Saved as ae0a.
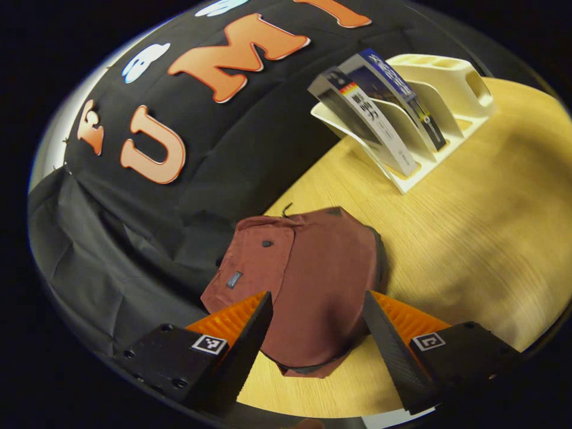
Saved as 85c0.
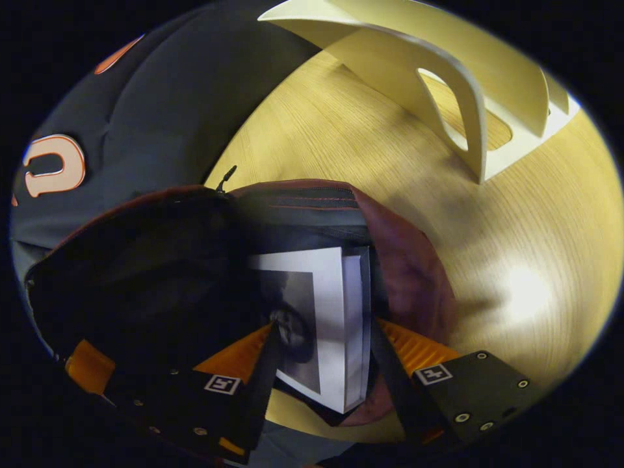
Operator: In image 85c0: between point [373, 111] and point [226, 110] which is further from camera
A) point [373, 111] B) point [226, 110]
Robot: B
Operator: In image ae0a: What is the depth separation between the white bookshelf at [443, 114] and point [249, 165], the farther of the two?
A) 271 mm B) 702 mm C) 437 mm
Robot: C
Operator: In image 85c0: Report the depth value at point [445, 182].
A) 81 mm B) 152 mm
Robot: B
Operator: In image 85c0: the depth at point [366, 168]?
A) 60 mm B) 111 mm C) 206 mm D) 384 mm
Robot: C
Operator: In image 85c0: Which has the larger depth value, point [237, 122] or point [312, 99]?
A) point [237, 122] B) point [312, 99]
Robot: A
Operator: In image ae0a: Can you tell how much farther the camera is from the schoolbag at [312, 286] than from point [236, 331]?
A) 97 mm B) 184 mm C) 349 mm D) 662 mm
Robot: B
